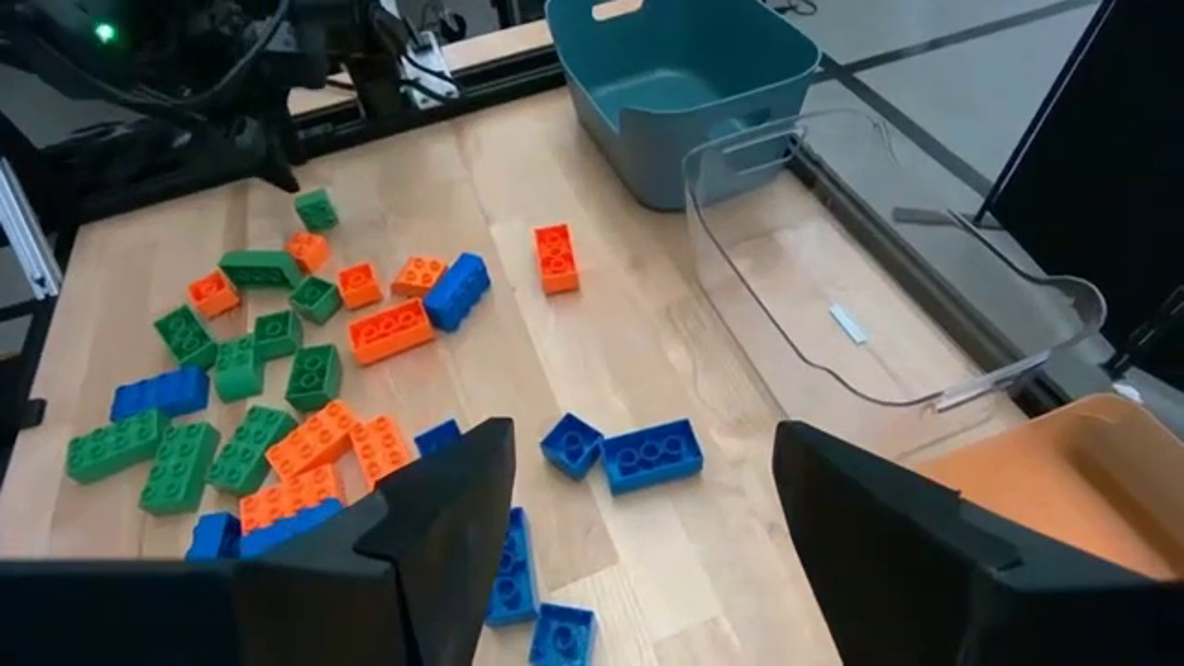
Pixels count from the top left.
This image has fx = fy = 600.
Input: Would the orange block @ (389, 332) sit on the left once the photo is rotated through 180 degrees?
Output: No.
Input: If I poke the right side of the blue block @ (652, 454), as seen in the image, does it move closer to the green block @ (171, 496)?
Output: Yes.
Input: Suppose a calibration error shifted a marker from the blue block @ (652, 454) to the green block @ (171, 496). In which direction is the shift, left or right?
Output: Left.
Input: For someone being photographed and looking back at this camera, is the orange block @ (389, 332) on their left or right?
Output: Right.
